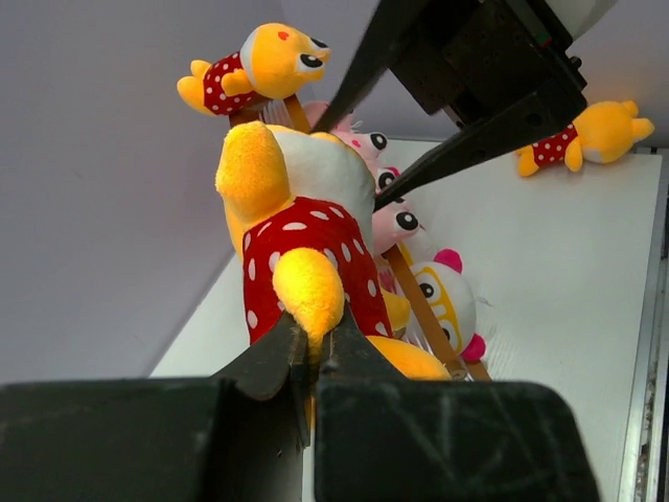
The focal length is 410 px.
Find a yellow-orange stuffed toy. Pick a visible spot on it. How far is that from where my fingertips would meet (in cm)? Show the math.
Where the fingertips would meet: pixel (321, 301), depth: about 14.9 cm
Yellow-orange stuffed toy: pixel (279, 58), depth: about 51.1 cm
Forward = object depth - fingertip depth = 51.1 - 14.9 = 36.2 cm
Right of the fingertips: about -6.7 cm
Down from the fingertips: about -26.6 cm
Distance = sqrt(forward^2 + right^2 + down^2) = sqrt(36.2^2 + (-6.7)^2 + (-26.6)^2) = 45.4 cm
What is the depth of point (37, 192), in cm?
53.9
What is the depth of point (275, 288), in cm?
12.7
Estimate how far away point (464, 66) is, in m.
0.19
